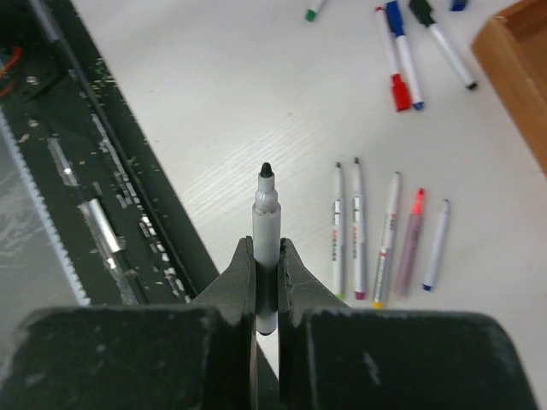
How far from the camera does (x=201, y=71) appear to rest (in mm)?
369

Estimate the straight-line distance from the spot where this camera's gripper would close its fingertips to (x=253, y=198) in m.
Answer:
0.200

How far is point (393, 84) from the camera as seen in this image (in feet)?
1.024

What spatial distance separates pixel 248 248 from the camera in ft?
0.418

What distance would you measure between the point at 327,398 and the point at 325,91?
0.335 metres

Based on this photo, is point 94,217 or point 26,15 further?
point 26,15

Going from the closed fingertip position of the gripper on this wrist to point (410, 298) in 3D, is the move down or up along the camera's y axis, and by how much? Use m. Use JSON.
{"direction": "down", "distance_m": 0.069}

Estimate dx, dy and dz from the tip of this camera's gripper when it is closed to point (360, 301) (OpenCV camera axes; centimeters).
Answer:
(8.4, 7.3, 16.6)

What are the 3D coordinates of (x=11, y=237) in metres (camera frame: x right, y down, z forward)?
(-0.329, 0.039, 0.414)

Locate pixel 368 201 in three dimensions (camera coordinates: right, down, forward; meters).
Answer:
(0.091, -0.005, 0.320)

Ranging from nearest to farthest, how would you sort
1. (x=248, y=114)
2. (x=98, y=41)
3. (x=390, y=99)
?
(x=390, y=99), (x=248, y=114), (x=98, y=41)

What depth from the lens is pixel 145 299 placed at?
1.207 feet

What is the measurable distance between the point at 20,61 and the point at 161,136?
223 millimetres

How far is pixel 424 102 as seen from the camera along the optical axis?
31.2 cm

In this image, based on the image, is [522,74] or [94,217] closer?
[522,74]

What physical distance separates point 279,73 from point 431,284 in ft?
0.830

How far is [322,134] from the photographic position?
333 millimetres

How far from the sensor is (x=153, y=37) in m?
0.385

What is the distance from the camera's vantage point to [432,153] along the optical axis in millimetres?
309

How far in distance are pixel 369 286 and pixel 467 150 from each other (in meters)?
0.154

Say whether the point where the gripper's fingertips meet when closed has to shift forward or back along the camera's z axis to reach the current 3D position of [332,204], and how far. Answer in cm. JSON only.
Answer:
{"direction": "forward", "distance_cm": 17.8}

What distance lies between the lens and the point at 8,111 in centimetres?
42.3

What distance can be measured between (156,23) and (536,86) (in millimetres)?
381

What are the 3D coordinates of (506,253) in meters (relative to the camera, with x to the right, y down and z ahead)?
(0.205, 0.042, 0.290)

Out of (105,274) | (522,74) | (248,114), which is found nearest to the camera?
(522,74)

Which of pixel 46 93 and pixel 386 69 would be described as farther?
pixel 46 93

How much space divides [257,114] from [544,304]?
0.314m
